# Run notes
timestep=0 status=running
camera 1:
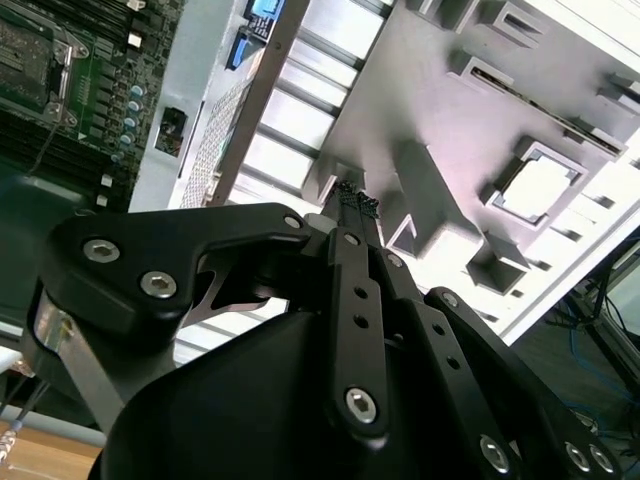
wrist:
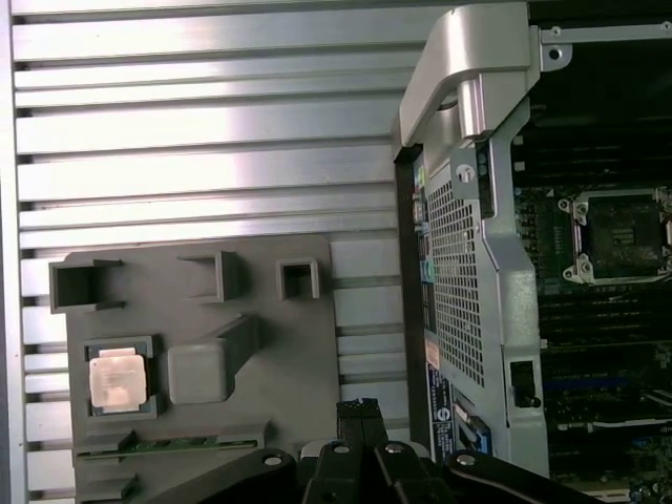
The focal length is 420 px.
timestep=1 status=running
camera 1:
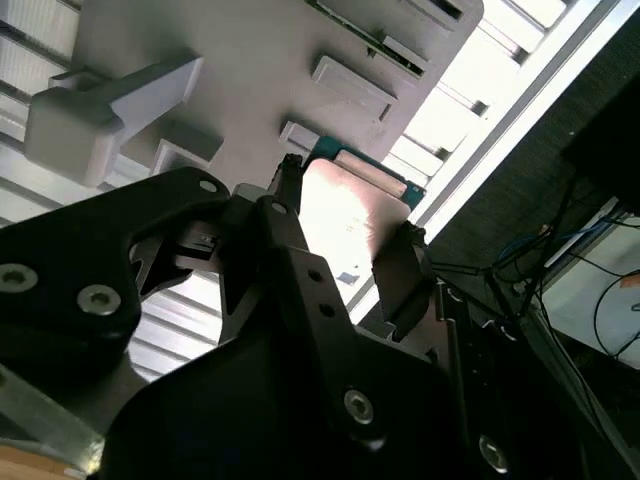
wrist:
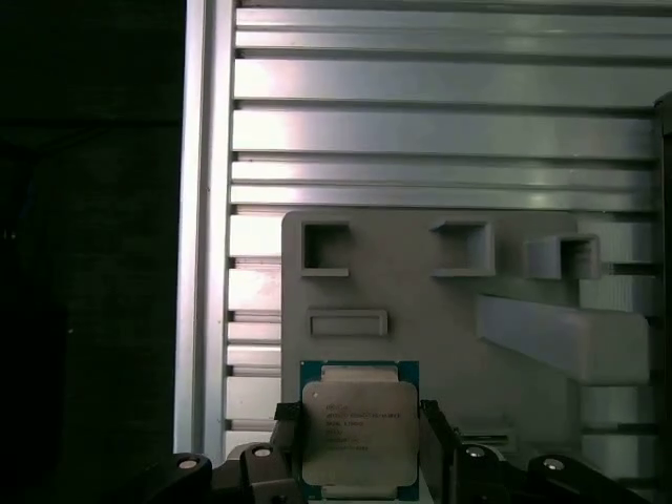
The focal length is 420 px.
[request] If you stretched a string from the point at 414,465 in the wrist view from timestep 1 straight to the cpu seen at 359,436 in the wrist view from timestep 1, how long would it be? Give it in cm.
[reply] 2.3 cm
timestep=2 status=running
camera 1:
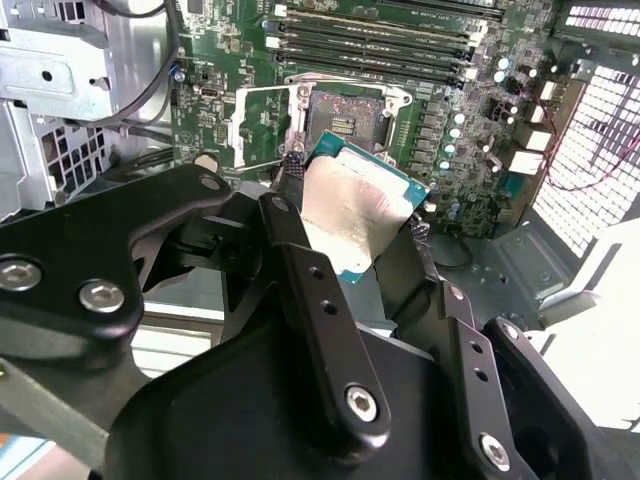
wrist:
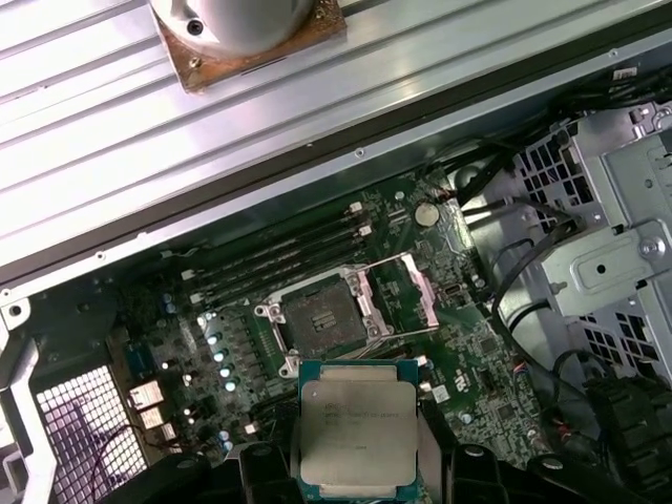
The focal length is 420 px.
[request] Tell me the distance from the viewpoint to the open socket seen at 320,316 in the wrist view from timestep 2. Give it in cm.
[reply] It's 35.0 cm away.
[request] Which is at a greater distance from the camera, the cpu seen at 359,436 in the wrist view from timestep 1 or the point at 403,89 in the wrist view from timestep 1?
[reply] The point at 403,89 in the wrist view from timestep 1, by depth.
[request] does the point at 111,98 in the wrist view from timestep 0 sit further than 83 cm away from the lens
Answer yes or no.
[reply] no
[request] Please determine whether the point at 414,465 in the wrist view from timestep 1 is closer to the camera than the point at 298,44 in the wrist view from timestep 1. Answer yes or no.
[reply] yes
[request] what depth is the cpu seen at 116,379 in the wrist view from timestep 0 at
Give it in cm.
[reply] Close to 32.1 cm.
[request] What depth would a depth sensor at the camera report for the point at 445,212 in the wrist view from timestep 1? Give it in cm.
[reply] Maybe 30.8 cm.
